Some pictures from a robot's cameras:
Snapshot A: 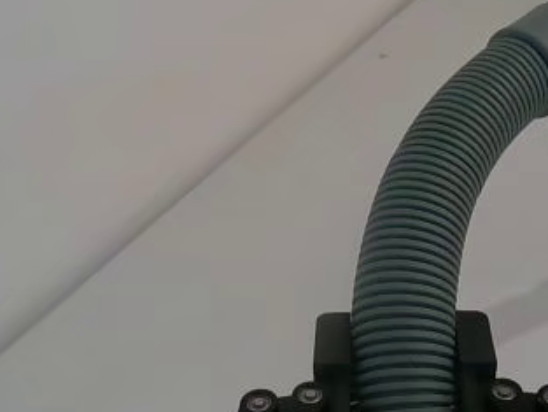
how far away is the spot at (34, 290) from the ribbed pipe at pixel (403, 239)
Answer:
31.3 cm
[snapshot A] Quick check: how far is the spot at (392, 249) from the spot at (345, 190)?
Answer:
32.1 cm
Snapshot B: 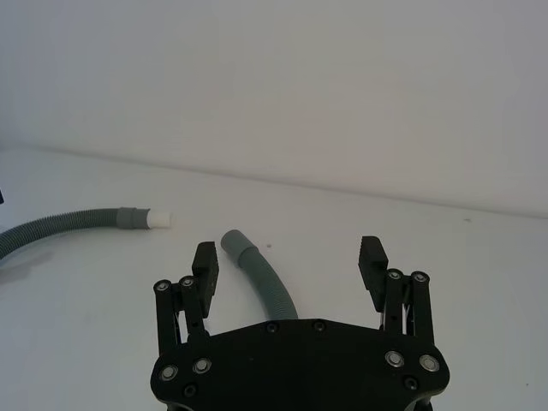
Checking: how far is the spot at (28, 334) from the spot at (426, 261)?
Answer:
36.6 cm
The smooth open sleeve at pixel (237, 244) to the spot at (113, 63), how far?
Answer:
35.5 cm
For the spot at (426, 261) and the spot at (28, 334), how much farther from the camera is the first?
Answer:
6.6 cm
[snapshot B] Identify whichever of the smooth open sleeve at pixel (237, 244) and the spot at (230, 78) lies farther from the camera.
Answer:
the spot at (230, 78)
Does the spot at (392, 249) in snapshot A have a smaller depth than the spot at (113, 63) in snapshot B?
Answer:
yep
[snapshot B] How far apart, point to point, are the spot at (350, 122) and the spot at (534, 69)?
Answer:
19.8 cm
